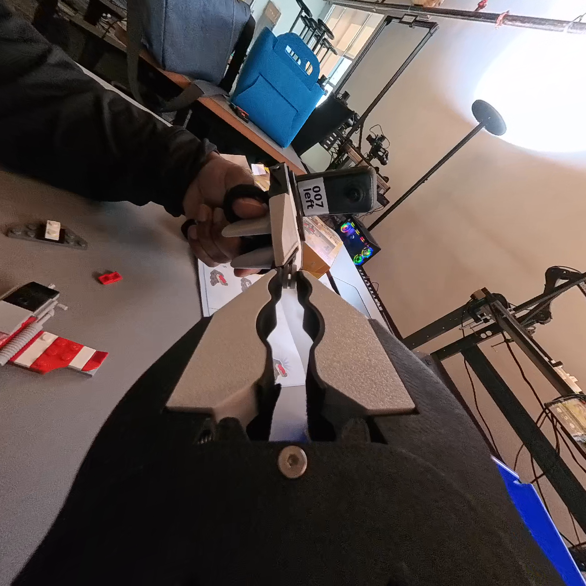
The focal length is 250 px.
- d_depth(the yellowish box at (320, 253), the small red plate at (109, 276)) (centimeters): 26
- the spot at pixel (558, 353) minus the white brick at (47, 233) depth (centimeters): 160
- depth of the spot at pixel (94, 264) (centimeters): 22
- distance camera to the grey table at (133, 317) (centimeters): 22
- Euclidean distance the small red plate at (109, 276) to the yellowish box at (320, 253) (centimeters): 34
- larger camera distance the spot at pixel (170, 501) or the spot at pixel (459, 77): spot at pixel (459, 77)
- dist the white brick at (47, 233) to the grey table at (133, 317) (centimeters): 10
- the spot at pixel (222, 168) camera range (centimeters): 24
